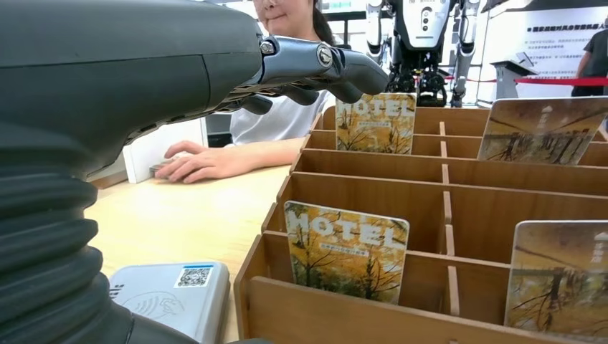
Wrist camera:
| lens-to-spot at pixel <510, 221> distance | 17.6 centimeters |
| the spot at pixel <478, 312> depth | 14.9 centimeters |
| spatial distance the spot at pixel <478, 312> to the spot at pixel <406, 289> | 3.5 centimeters |
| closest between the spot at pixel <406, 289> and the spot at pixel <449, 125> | The spot at pixel <406, 289> |
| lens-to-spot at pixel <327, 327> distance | 14.6 centimeters |
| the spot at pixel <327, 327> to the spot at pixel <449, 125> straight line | 17.0 centimeters |
